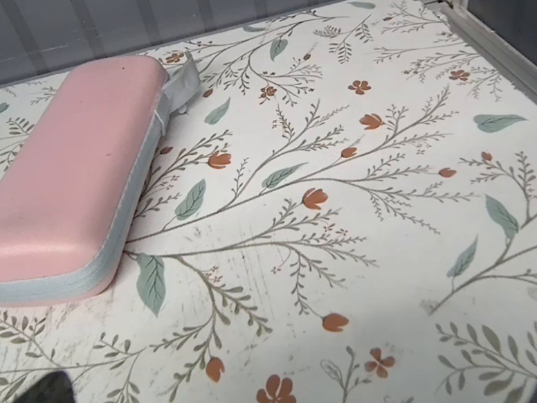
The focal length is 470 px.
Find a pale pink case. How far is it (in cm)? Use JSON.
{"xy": [46, 237], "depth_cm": 22.4}
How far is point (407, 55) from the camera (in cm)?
39.8
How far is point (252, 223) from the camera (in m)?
0.274
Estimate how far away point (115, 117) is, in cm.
29.1
